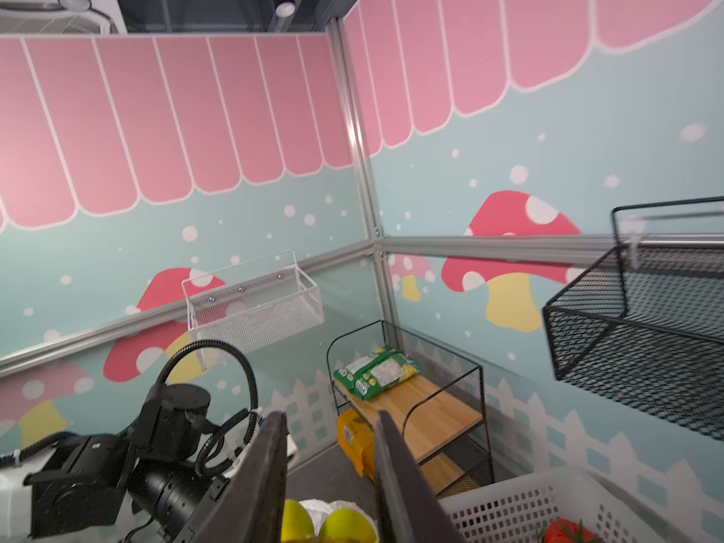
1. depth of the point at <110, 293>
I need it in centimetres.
56.0 cm.
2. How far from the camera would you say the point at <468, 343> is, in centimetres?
Somewhere near 69.3 cm.
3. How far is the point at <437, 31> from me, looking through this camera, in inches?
It's 21.4 in away.
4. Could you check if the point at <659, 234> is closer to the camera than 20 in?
yes
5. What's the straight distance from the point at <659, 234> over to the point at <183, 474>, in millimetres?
Straight line: 584 mm.
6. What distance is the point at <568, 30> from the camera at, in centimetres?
40.0 cm or so.
